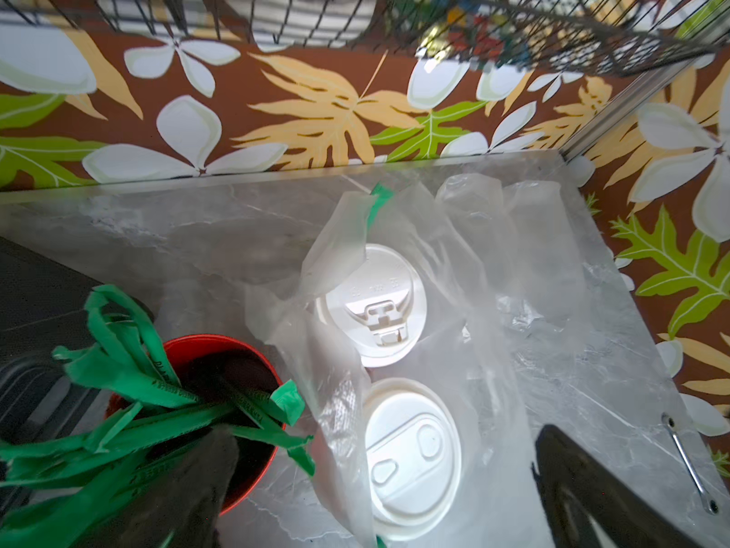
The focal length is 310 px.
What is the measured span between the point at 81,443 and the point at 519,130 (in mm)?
672

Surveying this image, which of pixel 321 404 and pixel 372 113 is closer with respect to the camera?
pixel 321 404

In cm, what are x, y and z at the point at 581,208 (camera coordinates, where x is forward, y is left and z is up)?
(59.5, -44.0, 12.3)

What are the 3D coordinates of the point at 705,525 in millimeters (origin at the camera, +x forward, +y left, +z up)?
(439, -521, -359)

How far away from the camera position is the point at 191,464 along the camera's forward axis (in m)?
0.080

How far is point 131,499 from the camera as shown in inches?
6.51

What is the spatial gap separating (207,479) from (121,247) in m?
0.369

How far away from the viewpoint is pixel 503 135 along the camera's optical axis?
0.560 metres

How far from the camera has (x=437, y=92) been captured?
41.6 centimetres

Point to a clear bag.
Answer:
(441, 266)

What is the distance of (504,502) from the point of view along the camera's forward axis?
0.377 m

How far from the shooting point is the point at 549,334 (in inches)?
18.75

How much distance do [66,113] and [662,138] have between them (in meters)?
0.849

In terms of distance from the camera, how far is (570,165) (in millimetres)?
682

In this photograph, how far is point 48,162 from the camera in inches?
14.01

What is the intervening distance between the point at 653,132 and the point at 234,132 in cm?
70.7

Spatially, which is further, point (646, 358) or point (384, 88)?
point (646, 358)

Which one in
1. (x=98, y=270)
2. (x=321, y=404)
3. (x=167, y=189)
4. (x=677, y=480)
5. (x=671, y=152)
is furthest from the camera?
(x=671, y=152)
